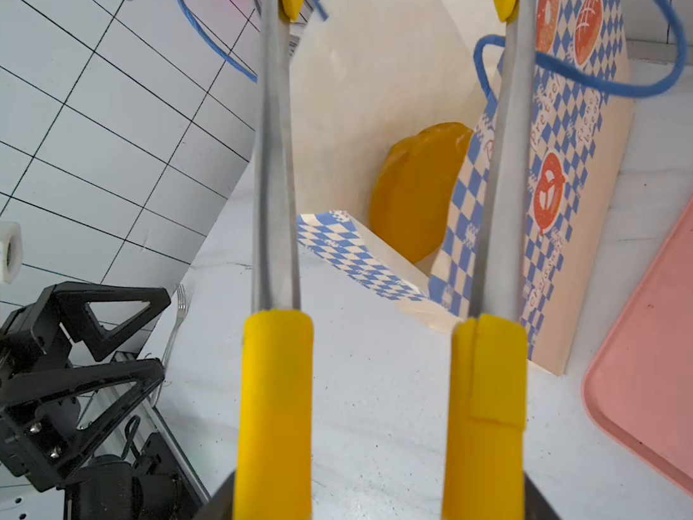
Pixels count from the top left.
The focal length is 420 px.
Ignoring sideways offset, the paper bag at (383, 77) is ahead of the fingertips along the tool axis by 37.2 centimetres.
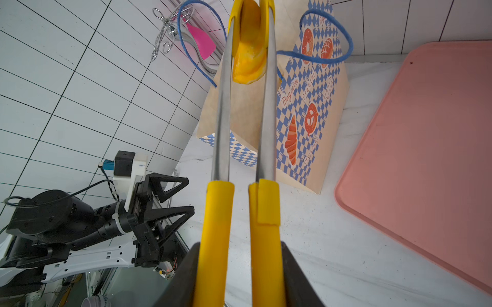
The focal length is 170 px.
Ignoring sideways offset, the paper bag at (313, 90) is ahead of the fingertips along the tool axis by 25.6 centimetres.
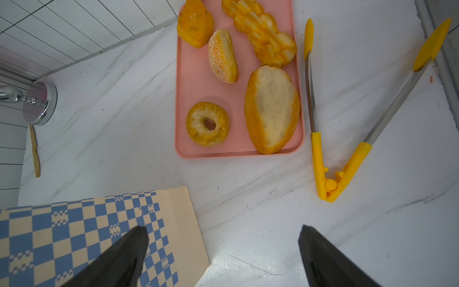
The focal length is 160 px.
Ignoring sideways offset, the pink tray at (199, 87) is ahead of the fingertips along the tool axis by 32.9 centimetres.
